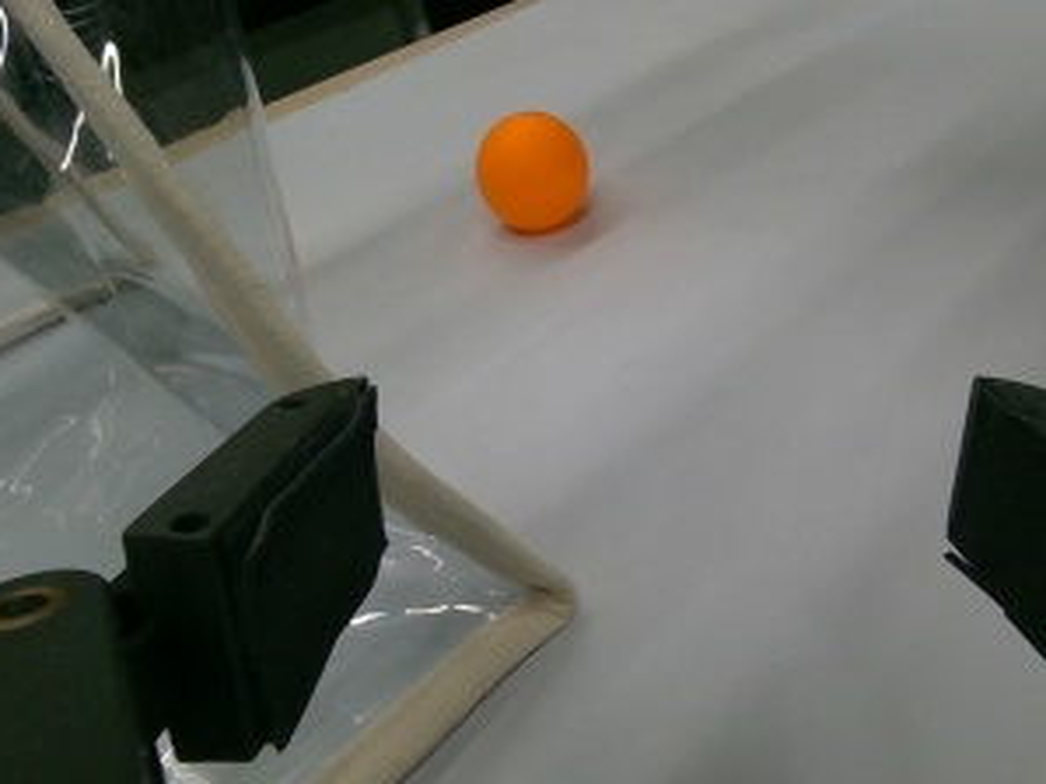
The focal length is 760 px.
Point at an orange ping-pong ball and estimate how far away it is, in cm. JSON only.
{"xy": [529, 155], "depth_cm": 25.6}
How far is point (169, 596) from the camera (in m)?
0.068
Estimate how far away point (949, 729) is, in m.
0.135
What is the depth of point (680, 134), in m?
0.323
